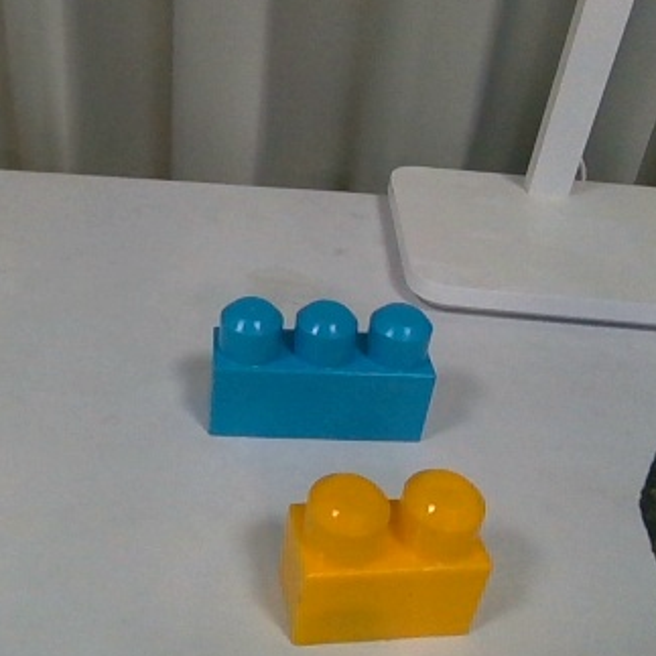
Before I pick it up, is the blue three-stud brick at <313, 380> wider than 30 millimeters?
yes

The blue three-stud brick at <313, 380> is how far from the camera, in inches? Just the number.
14.0

